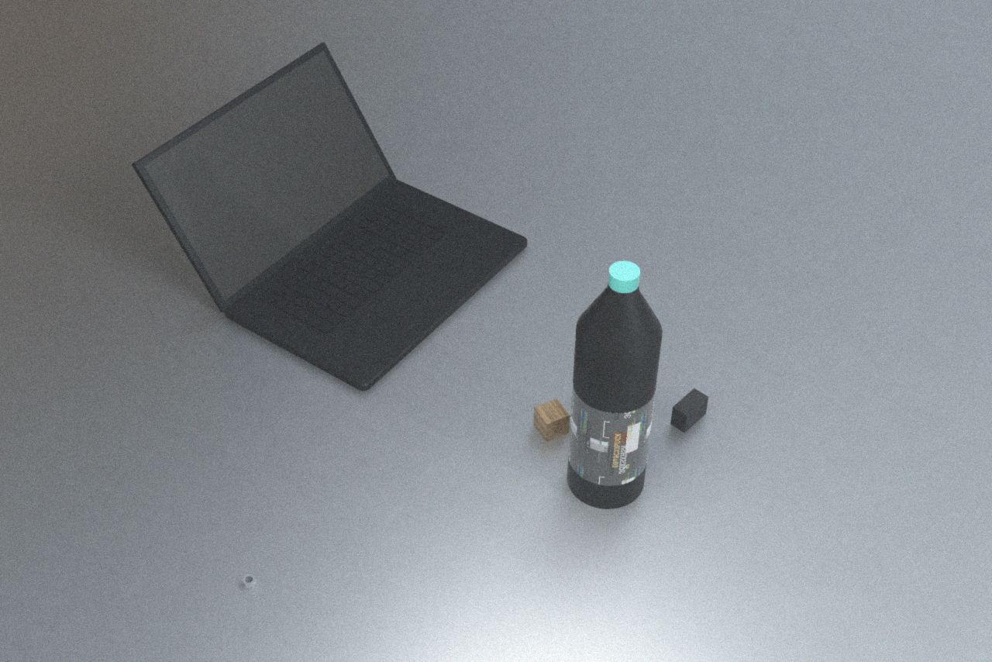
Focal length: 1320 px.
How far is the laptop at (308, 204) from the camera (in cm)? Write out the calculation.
Actual size ~ 40.2 cm
Endpoints: (221, 107), (427, 335)
Size in pixels = sqrt((427 - 221)**2 + (335 - 107)**2) = 307 px
Distance from the camera = focal length * actual size / size in pixels = 1320 * 40.2 / 307 = 172.8 cm
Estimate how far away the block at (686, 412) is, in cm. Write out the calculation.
Actual size ~ 5.3 cm
Endpoints: (672, 425), (706, 395)
Size in pixels = sqrt((706 - 672)**2 + (425 - 395)**2) = 45 px
Distance from the camera = focal length * actual size / size in pixels = 1320 * 5.3 / 45 = 155.5 cm
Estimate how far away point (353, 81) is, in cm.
211.5
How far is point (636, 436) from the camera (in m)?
1.404
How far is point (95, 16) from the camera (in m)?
2.259
